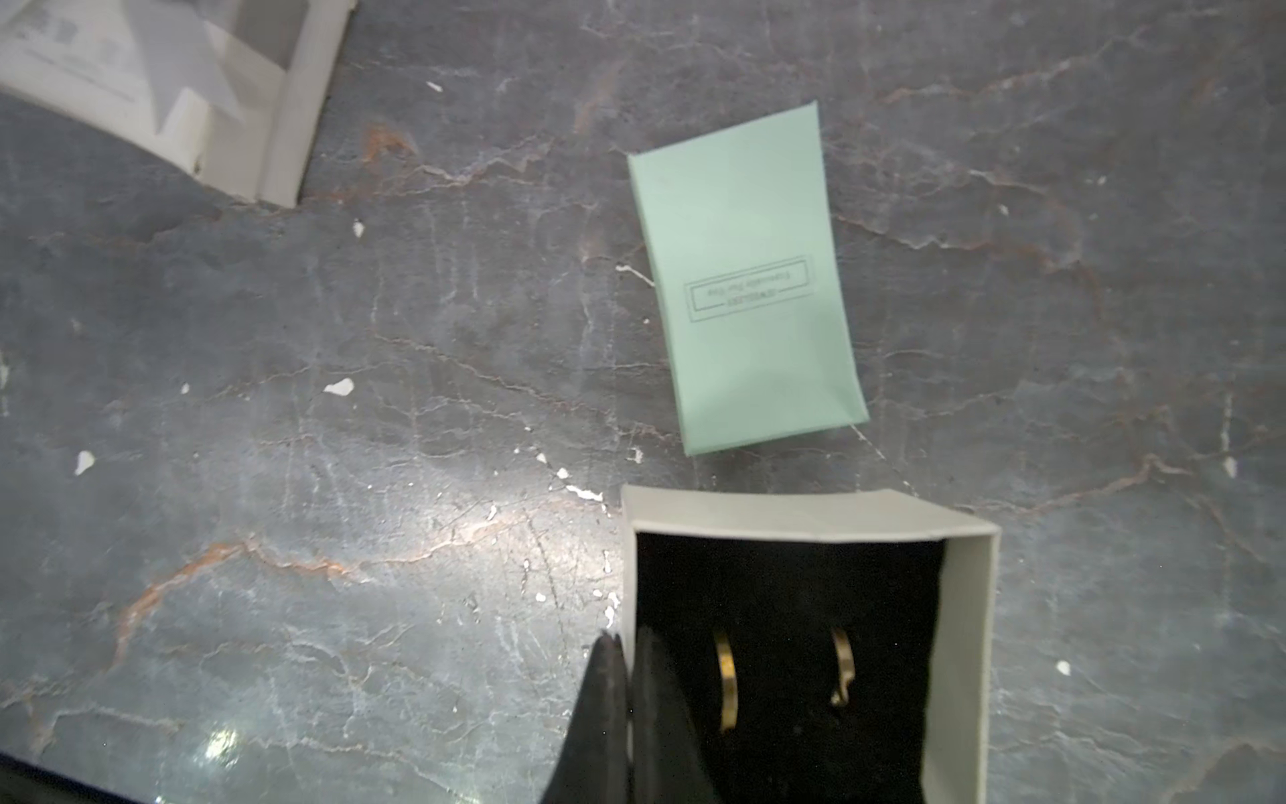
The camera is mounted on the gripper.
breadth of the mint-green card:
5 cm
